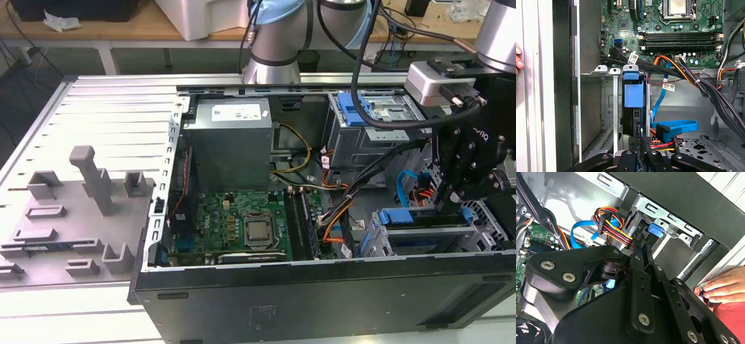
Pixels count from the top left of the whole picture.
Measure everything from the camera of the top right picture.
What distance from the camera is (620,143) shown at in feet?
0.563

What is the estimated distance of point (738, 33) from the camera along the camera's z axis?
280 mm

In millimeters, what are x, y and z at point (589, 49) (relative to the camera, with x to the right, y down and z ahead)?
(-68, -60, 238)

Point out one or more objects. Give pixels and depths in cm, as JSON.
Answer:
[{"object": "grey metal drive cage", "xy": [591, 107], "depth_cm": 25.4}]

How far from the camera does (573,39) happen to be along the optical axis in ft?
0.510

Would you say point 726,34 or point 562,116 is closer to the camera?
point 562,116

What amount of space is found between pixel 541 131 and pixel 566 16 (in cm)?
31.2

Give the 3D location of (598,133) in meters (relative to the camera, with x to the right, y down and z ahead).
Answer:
(-0.066, 0.096, 0.289)

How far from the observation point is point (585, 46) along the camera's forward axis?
22.1cm

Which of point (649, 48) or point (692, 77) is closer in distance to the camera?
point (692, 77)

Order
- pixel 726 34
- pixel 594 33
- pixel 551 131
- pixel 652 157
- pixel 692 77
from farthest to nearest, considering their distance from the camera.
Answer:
pixel 551 131 → pixel 726 34 → pixel 594 33 → pixel 692 77 → pixel 652 157

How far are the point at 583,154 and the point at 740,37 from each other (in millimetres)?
353

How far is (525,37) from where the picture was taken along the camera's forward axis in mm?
345

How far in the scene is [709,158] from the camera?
225 mm

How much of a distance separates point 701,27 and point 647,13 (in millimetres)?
112

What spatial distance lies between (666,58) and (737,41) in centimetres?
15.7

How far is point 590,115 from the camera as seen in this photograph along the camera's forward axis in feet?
0.812

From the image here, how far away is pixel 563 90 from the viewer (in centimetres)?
15.3
